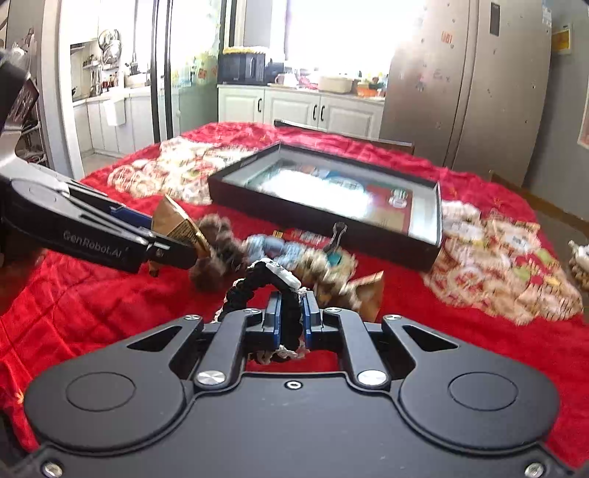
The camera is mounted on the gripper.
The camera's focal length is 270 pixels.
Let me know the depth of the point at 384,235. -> 11.6in
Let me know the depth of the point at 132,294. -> 9.3in
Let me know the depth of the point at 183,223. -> 7.7in
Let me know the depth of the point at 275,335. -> 3.5in
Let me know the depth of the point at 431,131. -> 50.2in
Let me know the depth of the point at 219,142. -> 25.3in
